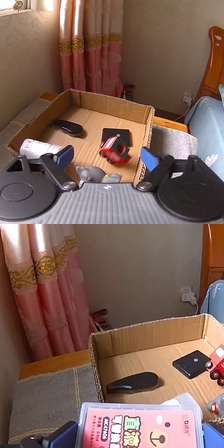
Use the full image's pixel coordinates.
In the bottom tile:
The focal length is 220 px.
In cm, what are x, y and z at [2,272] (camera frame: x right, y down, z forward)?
(-29.1, -17.8, 51.2)

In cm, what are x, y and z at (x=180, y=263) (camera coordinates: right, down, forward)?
(40.3, -45.7, 125.1)

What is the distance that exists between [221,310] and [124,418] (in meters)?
1.10

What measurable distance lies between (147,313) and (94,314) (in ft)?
1.14

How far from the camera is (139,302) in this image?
4.403ft

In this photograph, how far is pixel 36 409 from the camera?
0.35 m

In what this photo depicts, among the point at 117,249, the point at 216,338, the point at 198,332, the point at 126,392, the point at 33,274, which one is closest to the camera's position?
the point at 126,392

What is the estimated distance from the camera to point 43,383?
405mm

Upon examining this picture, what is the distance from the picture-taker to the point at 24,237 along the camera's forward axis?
0.43m

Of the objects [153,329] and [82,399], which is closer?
[82,399]

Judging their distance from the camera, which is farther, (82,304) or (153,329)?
(82,304)

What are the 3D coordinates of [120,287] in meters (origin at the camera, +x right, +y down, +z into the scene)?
(0.042, -0.289, 1.270)

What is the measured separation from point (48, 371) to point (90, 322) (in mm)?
609

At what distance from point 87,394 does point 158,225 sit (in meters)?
1.08

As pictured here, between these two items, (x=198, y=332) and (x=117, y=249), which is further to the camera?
(x=117, y=249)

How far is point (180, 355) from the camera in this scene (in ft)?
1.37

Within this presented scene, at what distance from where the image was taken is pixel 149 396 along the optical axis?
332 mm

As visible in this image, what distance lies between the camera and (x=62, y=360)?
0.47 m

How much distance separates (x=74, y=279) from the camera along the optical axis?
0.89 m

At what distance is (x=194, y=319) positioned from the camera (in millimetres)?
431

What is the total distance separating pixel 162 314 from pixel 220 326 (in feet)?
3.42

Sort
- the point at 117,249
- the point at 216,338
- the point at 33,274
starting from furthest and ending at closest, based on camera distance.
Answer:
the point at 117,249 > the point at 33,274 > the point at 216,338

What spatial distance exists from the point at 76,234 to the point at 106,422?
3.699ft
